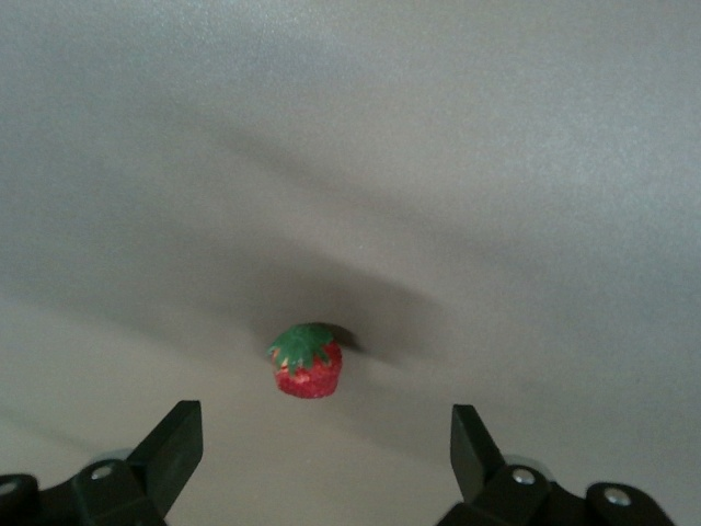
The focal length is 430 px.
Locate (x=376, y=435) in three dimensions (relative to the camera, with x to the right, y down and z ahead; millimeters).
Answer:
(11, 84, 212)

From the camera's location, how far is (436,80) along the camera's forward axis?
15.5 centimetres

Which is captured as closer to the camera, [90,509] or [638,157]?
[90,509]

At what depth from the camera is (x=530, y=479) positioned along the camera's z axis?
102 millimetres

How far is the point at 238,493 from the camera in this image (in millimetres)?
234

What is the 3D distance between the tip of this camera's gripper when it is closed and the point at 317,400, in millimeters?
45

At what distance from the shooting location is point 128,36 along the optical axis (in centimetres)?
16.2

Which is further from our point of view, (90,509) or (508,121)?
(508,121)

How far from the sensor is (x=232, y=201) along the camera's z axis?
0.18 metres

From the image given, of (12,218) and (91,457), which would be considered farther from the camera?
(91,457)

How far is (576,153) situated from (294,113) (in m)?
0.11

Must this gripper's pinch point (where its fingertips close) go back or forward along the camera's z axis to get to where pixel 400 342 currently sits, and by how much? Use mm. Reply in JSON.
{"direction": "forward", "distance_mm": 29}

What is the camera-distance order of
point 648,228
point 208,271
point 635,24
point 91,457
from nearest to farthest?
point 635,24, point 648,228, point 208,271, point 91,457

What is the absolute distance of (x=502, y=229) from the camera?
17.1 cm

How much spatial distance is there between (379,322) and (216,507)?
0.496 feet

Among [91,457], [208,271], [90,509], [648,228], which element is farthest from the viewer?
[91,457]

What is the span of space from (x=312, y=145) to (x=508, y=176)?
0.255 ft

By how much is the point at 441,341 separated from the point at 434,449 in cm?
6.1

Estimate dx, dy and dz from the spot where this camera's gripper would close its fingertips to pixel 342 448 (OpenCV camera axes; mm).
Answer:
(4, 30, 52)

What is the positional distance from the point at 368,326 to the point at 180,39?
13.8 cm

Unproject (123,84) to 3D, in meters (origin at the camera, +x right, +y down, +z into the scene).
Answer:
(-0.092, -0.073, 0.168)

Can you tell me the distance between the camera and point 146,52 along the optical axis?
16.3 centimetres

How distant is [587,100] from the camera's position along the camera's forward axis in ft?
0.50

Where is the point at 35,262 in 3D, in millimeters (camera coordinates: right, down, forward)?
(-151, -2, 199)

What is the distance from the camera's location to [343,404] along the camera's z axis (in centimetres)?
20.8

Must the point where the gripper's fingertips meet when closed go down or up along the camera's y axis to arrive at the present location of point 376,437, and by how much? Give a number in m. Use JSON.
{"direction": "down", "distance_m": 0.023}

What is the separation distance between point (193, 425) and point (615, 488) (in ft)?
0.41
